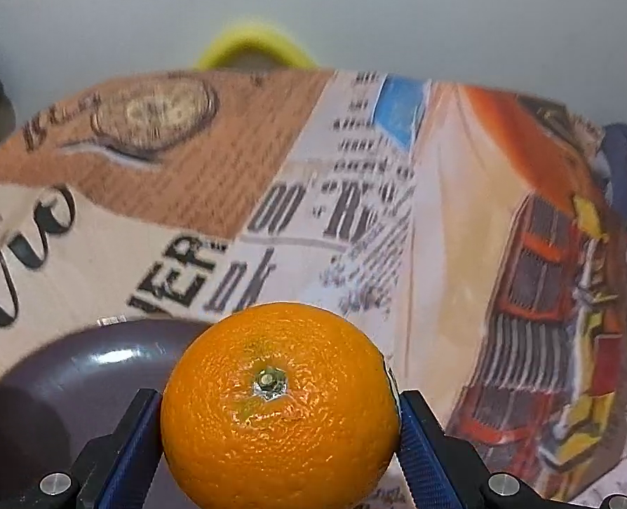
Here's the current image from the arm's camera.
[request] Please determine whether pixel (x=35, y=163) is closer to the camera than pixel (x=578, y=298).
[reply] No.
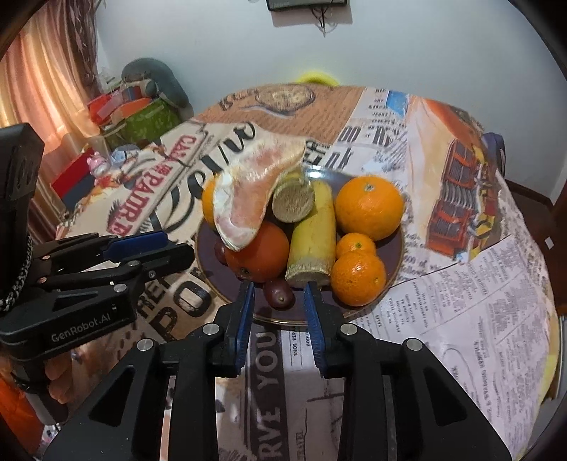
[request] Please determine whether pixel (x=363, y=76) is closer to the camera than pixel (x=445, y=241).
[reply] No.
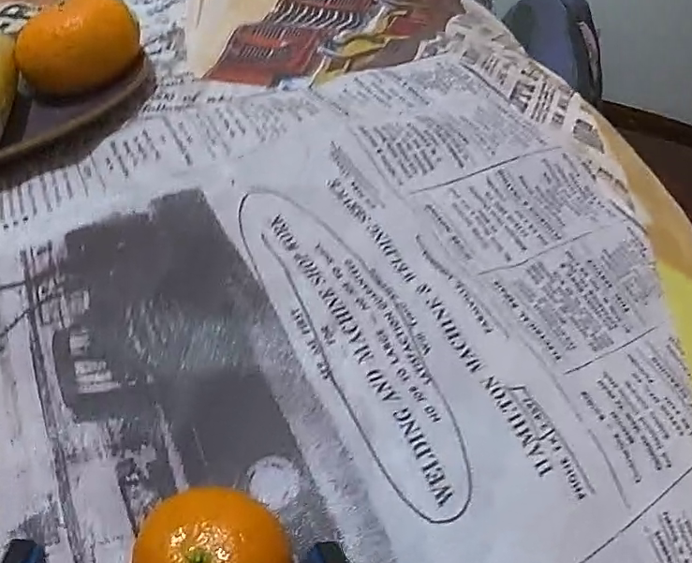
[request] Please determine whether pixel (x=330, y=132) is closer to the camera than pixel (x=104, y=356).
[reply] No.
